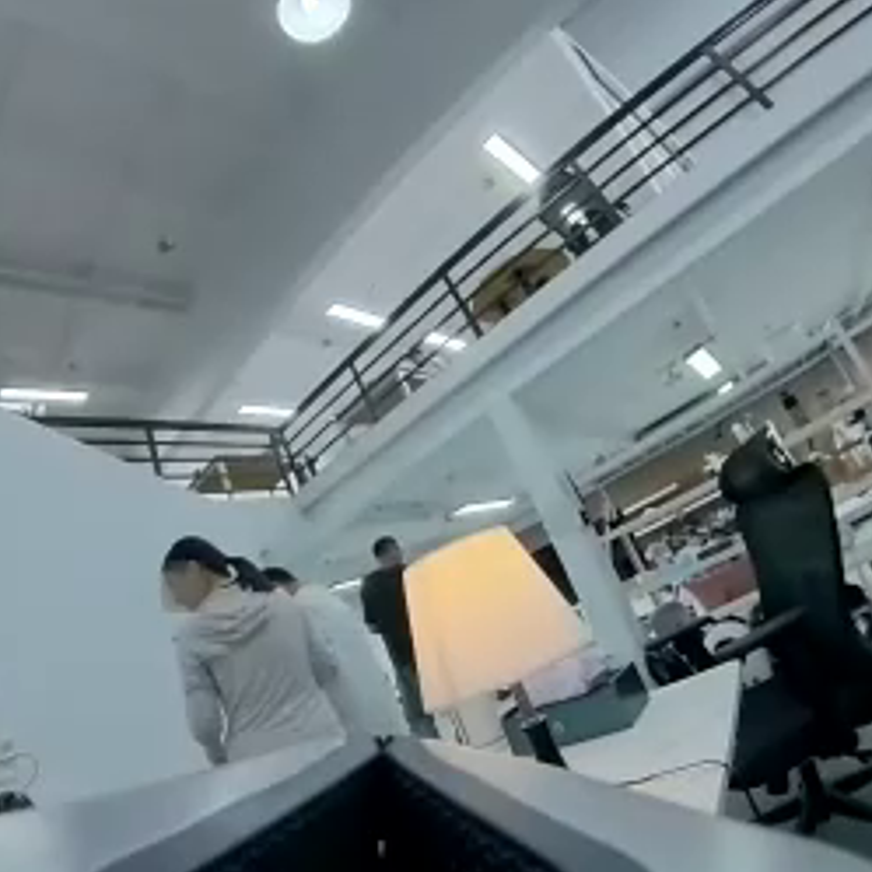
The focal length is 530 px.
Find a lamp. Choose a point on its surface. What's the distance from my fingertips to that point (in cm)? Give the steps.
Where the fingertips would meet: at (363, 727), depth ≈ 10.7 cm
Lamp: at (492, 621), depth ≈ 53.4 cm
Forward = object depth − fingertip depth = 53.4 − 10.7 = 42.7 cm
Right of the fingertips ≈ 10.7 cm
Down from the fingertips ≈ 9.6 cm
Straight-line distance = √(forward² + right² + down²) = √(42.7² + 10.7² + 9.6²) = 45.1 cm
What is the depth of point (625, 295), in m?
3.090
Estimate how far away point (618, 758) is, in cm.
67.8
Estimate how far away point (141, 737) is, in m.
1.941
